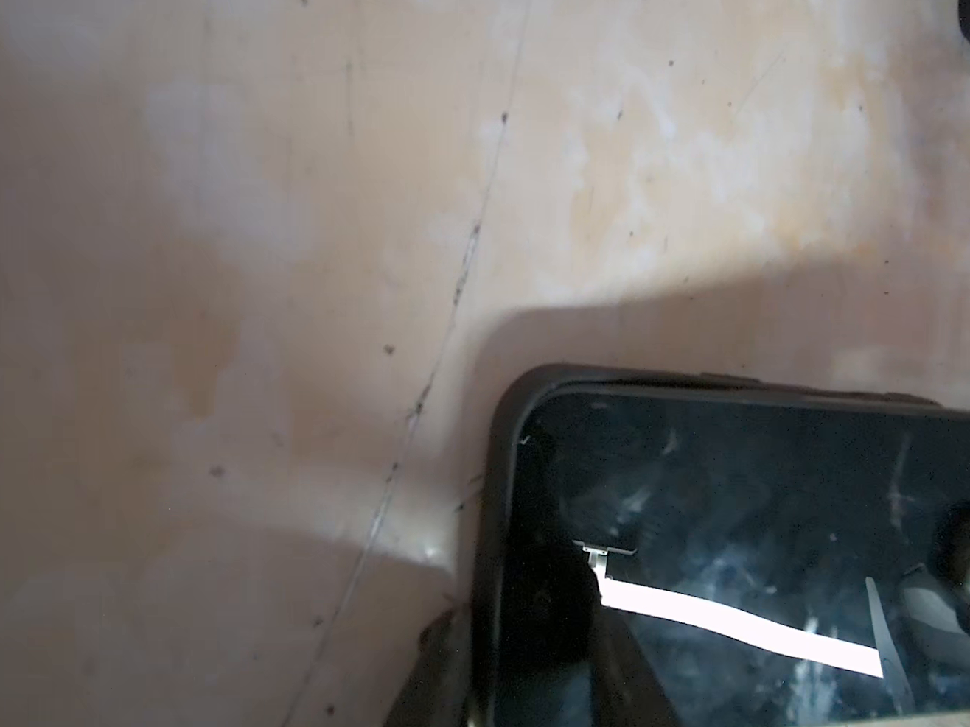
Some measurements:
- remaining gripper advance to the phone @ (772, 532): 1.7 cm
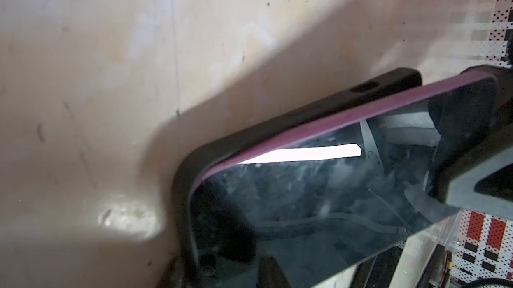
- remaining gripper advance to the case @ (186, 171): 0.9 cm
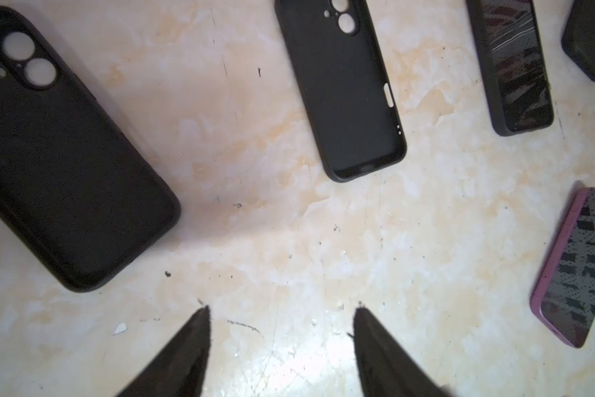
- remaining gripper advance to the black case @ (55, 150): 7.3 cm
